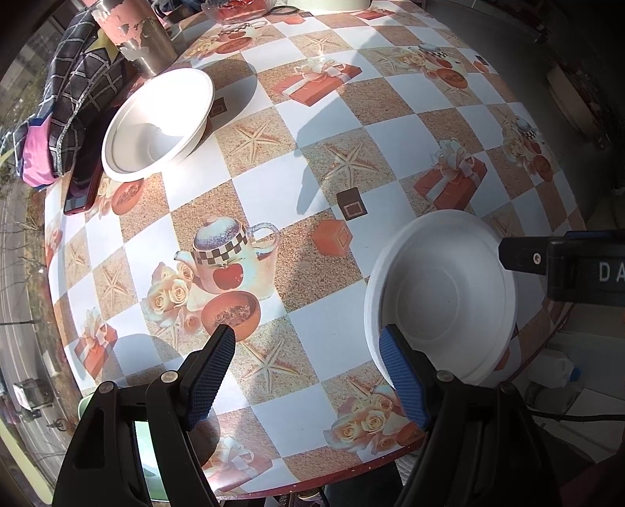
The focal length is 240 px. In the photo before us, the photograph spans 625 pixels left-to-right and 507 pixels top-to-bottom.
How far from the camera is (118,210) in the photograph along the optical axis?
0.19 metres

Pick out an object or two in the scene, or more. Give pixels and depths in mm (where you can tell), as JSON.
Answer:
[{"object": "plaid cloth", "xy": [69, 98]}, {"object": "glass dish", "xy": [238, 9]}, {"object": "red-cased phone", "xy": [82, 183]}, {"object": "metal tumbler", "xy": [137, 39]}, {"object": "white foam bowl", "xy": [441, 296], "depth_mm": 176}]

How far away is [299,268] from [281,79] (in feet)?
0.65

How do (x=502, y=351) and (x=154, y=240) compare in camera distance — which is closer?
(x=502, y=351)

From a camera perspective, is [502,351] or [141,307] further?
[141,307]

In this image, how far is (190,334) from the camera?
0.18 m

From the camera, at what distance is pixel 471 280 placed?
0.17 metres

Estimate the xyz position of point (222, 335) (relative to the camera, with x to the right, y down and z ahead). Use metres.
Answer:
(-0.037, 0.030, 0.096)

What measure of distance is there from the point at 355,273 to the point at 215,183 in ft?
0.45

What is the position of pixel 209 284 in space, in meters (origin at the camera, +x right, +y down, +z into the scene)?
(-0.077, 0.015, 0.181)

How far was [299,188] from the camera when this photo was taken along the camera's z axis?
0.608 feet

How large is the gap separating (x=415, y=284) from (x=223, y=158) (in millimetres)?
193

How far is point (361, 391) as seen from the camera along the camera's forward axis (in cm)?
17.1

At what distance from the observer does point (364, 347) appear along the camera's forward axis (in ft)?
0.57

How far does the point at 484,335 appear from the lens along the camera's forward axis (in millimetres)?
147

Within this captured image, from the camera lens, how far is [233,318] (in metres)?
0.18

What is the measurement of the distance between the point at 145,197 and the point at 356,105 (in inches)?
8.67
